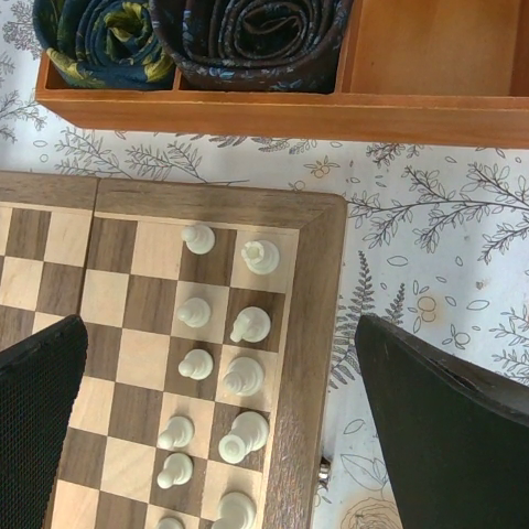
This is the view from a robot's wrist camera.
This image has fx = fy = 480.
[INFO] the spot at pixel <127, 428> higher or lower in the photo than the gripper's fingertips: lower
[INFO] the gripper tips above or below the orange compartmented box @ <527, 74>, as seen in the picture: below
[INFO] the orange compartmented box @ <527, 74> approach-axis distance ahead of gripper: 12.7 cm
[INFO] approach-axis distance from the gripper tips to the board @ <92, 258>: 10.2 cm
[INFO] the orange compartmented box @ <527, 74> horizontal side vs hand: right
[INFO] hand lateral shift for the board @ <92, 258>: left 7.7 cm
